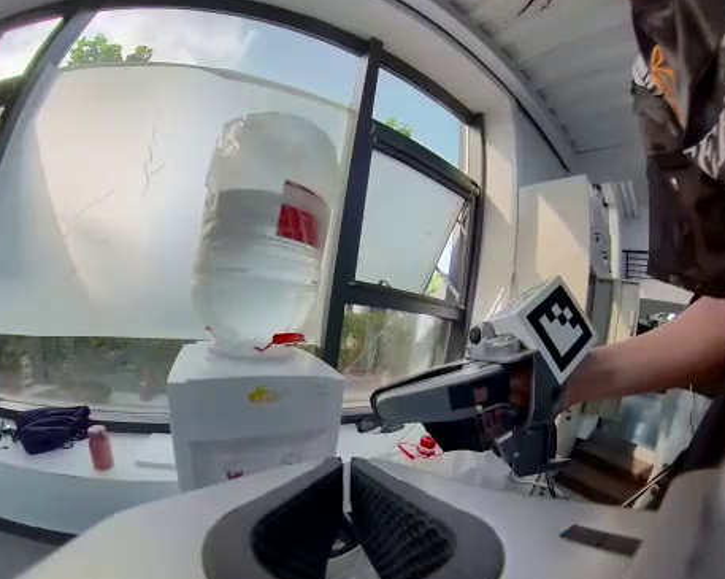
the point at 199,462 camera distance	26.6 cm.
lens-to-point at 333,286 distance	102.8 cm.
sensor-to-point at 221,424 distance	29.1 cm.
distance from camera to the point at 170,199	78.7 cm.
